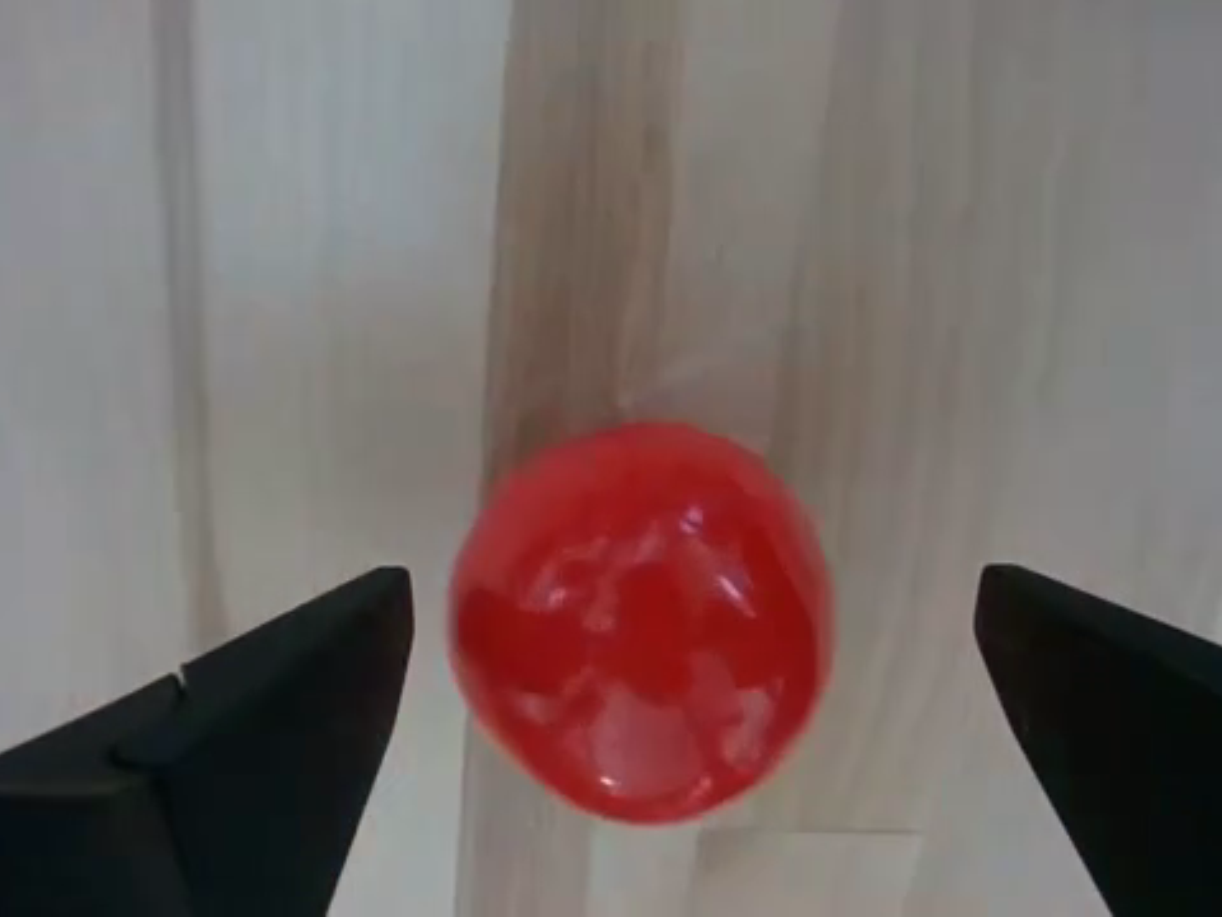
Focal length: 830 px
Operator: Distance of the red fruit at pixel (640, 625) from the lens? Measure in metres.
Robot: 0.094 metres
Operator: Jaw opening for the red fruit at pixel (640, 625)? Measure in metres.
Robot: 0.048 metres
